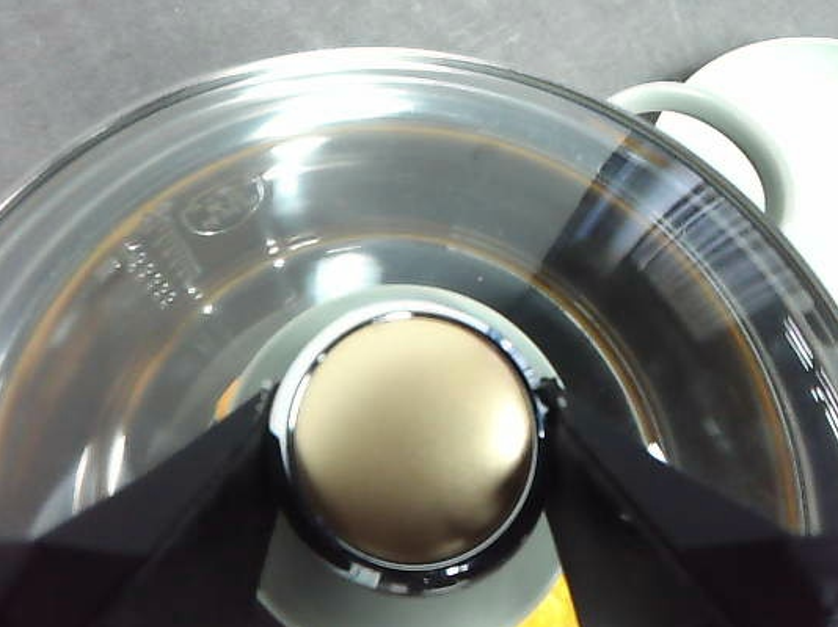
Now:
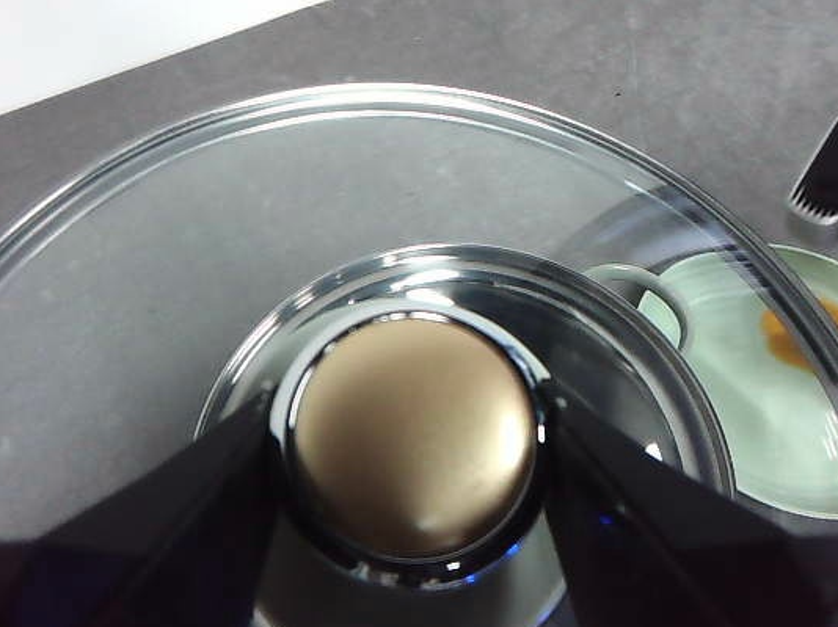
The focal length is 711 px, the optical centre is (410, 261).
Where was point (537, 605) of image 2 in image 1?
moved
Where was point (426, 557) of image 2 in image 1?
moved
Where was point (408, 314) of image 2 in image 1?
moved
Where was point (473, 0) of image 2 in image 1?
out of view
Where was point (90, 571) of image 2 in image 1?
on the gripper
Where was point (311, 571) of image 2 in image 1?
moved
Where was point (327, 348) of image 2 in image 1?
moved
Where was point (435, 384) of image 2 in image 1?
moved
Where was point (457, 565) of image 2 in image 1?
moved
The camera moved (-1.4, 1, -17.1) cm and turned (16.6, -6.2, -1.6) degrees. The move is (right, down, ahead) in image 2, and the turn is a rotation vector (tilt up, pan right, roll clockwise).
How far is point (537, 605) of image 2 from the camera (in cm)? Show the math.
Match in image 1: it moved, so can't triangulate
Depth ≈ 12.3 cm
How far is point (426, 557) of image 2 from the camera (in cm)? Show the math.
Match in image 1: it moved, so can't triangulate
Depth ≈ 10.2 cm
